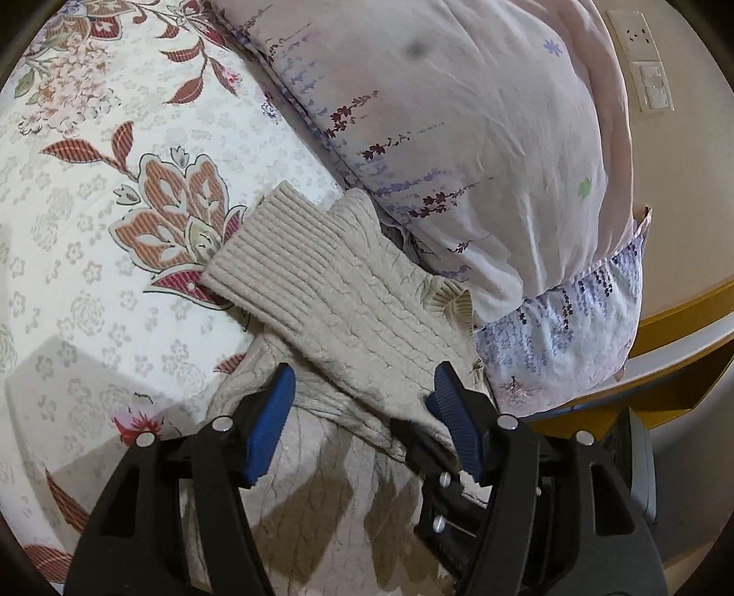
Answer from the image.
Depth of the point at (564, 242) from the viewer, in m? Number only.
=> 0.255
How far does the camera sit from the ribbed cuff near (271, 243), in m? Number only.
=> 0.132
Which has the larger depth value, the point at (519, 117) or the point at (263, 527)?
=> point at (519, 117)
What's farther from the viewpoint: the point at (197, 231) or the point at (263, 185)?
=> point at (263, 185)
